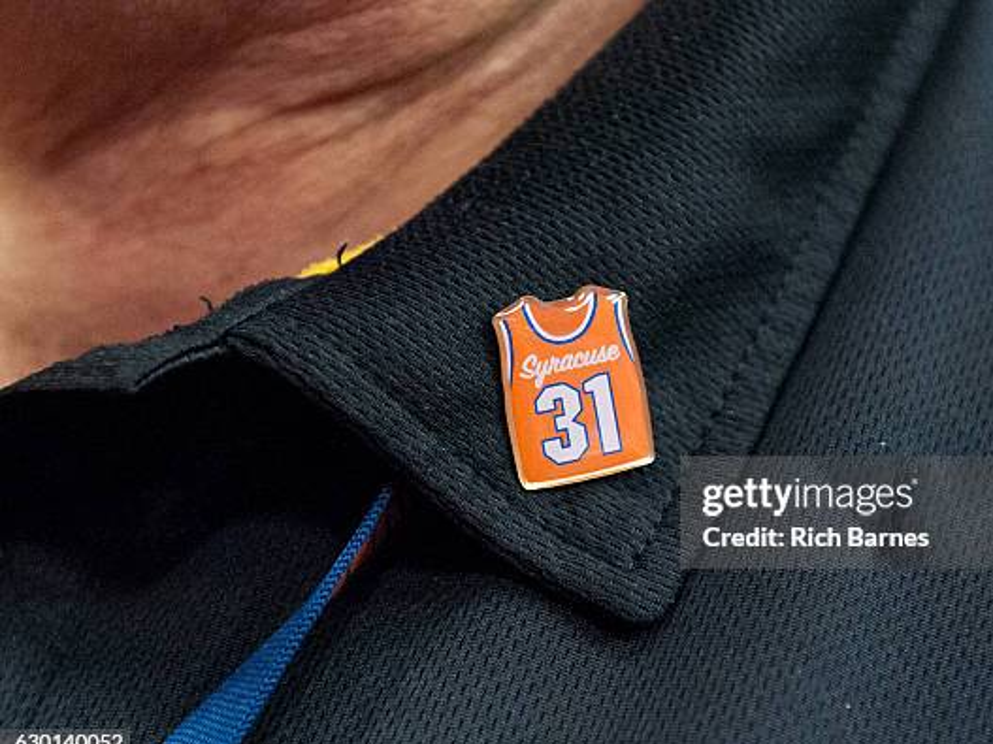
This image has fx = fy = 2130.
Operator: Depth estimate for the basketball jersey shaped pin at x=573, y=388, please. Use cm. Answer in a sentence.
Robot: The camera depth at the basketball jersey shaped pin at x=573, y=388 is 27.0 cm.
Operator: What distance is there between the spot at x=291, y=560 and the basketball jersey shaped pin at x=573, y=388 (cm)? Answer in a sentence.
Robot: In the real scene, the spot at x=291, y=560 and the basketball jersey shaped pin at x=573, y=388 are separated by 4.5 cm, point to point.
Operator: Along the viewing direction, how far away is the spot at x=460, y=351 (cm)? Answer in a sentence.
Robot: The z-distance from the camera to the spot at x=460, y=351 is 27.0 cm.
